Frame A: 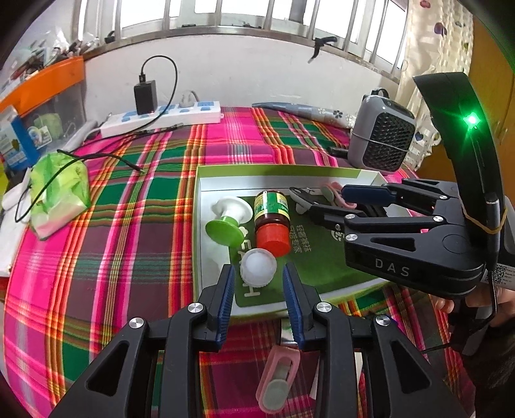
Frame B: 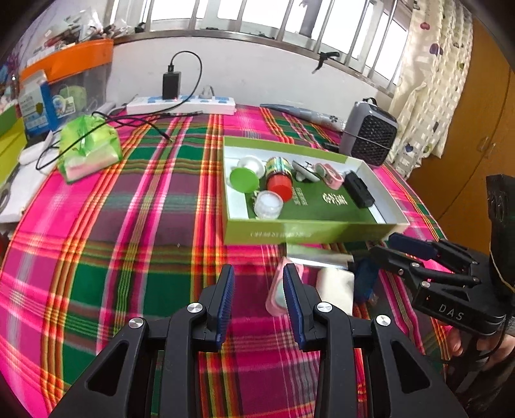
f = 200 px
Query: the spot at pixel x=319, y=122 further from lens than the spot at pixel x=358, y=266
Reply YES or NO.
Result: YES
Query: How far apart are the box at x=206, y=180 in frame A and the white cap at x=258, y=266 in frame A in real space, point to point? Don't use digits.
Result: One hundred ten millimetres
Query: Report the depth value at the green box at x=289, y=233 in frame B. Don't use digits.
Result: One hundred seventy-four millimetres
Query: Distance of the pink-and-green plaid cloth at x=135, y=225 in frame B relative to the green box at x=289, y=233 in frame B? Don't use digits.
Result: One hundred forty-six millimetres
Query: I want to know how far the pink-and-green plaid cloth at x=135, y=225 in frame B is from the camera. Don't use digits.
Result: One hundred sixty-five millimetres
